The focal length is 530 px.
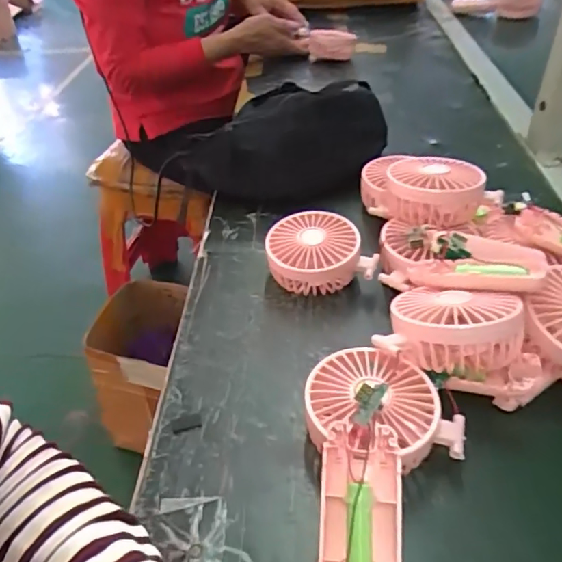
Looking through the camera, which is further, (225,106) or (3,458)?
(225,106)

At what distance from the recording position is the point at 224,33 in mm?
913

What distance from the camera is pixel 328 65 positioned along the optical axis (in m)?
0.973

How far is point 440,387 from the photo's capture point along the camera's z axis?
0.398 m

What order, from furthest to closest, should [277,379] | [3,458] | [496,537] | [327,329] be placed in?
1. [327,329]
2. [277,379]
3. [496,537]
4. [3,458]

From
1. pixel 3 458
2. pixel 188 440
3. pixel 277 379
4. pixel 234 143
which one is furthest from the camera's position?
pixel 234 143

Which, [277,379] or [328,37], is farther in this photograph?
[328,37]

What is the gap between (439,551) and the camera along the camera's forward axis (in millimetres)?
337

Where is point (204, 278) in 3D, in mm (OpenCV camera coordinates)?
(-80, -3, 537)

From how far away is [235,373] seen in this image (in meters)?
0.441

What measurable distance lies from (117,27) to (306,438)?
0.764 meters

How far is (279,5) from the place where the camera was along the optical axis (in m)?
0.978

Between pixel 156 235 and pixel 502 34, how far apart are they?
1.005m

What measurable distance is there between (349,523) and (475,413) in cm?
13.9

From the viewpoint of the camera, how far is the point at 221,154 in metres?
0.628

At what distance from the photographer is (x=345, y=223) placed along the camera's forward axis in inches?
20.22

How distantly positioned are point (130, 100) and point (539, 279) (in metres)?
0.797

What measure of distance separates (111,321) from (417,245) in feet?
2.778

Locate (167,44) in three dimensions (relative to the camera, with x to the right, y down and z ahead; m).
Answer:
(-0.201, -0.420, 0.896)

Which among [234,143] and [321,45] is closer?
[234,143]

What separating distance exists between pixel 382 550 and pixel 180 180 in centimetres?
84.8

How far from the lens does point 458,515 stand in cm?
35.5

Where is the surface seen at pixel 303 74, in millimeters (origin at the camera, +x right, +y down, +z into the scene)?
(38, -368, 924)
